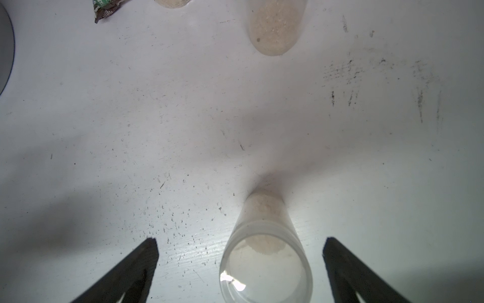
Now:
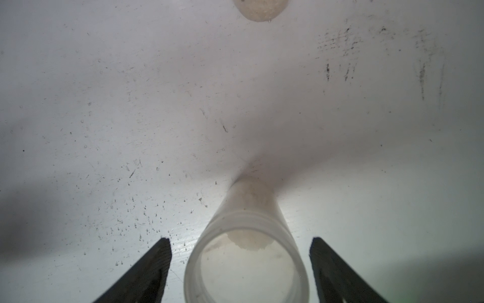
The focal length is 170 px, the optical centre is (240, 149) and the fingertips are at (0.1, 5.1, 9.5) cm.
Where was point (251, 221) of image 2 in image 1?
[268, 229]
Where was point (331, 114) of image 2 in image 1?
[336, 135]
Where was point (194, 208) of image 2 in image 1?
[215, 216]
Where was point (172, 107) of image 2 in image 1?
[197, 128]
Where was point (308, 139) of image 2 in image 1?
[315, 157]
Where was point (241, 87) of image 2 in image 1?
[256, 112]
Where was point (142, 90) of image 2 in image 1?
[172, 114]
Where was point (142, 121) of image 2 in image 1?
[172, 140]
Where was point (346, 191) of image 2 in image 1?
[351, 204]
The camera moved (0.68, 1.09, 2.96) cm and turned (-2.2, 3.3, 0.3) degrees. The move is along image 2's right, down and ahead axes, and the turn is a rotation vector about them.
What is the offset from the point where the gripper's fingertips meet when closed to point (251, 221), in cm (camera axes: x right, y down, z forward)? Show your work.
Same point in image 1: (268, 229)
Lens distortion: small
With the camera's turn undone = (268, 229) rotated by (2.2, -3.3, -0.3) degrees = (258, 220)
Parallax in x = 258 − 251 = 7 px, too small to triangulate
Estimated depth ≈ 8.9 cm
Right of the camera ≈ 0.6 cm
Down from the camera ≈ 3.5 cm
From the fingertips = (right, down, depth) − fingertips = (0.6, 3.5, 8.9) − (0.1, 5.1, 9.5) = (0.5, -1.6, -0.6) cm
Is that point where the fingertips would close? maybe
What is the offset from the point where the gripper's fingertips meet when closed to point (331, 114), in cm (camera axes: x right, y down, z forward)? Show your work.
Same point in image 1: (336, 135)
Lens distortion: small
With the camera's turn undone = (336, 135) rotated by (2.2, -3.3, -0.3) degrees = (324, 128)
Parallax in y = 128 − 114 = 14 px
Pixels from centre = 128 − 149 = -21 px
Depth = (focal length × move down − pixels from centre × move ahead) ÷ parallax = (170 × 1.09 − (-21) × 2.96) ÷ 14 = (185.3 − (-62.16)) ÷ 14 = 247.46 ÷ 14 = 17.7 cm
Right of the camera ≈ 9.5 cm
Down from the camera ≈ -3.4 cm
From the fingertips = (right, down, depth) − fingertips = (9.5, -3.4, 17.7) − (0.1, 5.1, 9.5) = (9.4, -8.5, 8.2) cm
Is that point where the fingertips would close? no
